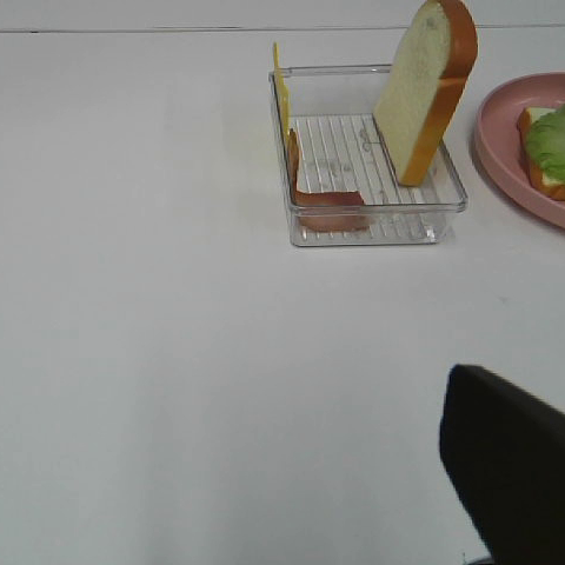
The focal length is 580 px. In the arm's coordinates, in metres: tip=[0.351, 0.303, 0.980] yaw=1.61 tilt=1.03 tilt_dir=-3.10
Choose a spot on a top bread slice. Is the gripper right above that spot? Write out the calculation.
Top bread slice: at (437, 52)
Going straight down, the gripper lands: below the picture
Error right in the picture ≈ 0.178 m
Error up in the picture ≈ 0.350 m
Picture right, in the arm's axes = (cos(yaw), sin(yaw)) = (cos(1.61), sin(1.61)) = (-0.039, 0.999)
Picture up, in the arm's axes = (-sin(yaw), cos(yaw)) = (-0.999, -0.039)
Move = error right × picture right + error up × picture up = 0.178 × (-0.039, 0.999) + 0.350 × (-0.999, -0.039) = (-0.357, 0.164) m
Target = tip + move = (0.351, 0.303) + (-0.357, 0.164) = (-0.006, 0.467) m
Length of the move = √((-0.357)² + 0.164²) = 0.393 m
Lined up (within 0.02 m)? 0.393 ≥ 0.02, so no
